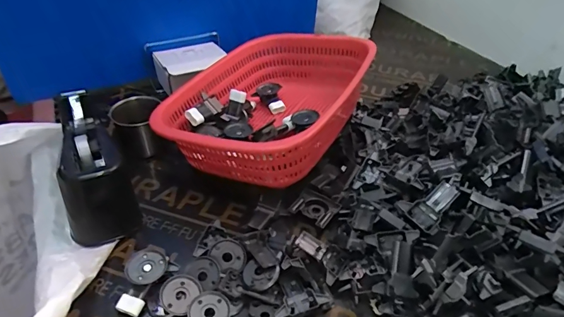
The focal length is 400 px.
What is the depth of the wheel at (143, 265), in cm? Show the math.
Endpoints: (124, 266), (167, 266)
Physical size ≈ 4.7 cm
Apparent size = 167 - 124 = 43 px
Distance = focal length * physical size / apparent size = 400 * 4.7 / 43 = 43.7 cm
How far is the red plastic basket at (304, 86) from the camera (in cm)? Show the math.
Endpoints: (152, 111), (353, 110)
Physical size ≈ 31.2 cm
Apparent size = sqrt((353 - 152)^2 + (111 - 110)^2) = 201 px
Distance = focal length * physical size / apparent size = 400 * 31.2 / 201 = 62.1 cm
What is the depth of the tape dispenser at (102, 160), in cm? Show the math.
Endpoints: (65, 92), (110, 242)
Physical size ≈ 20.6 cm
Apparent size = sqrt((110 - 65)^2 + (242 - 92)^2) = 157 px
Distance = focal length * physical size / apparent size = 400 * 20.6 / 157 = 52.5 cm
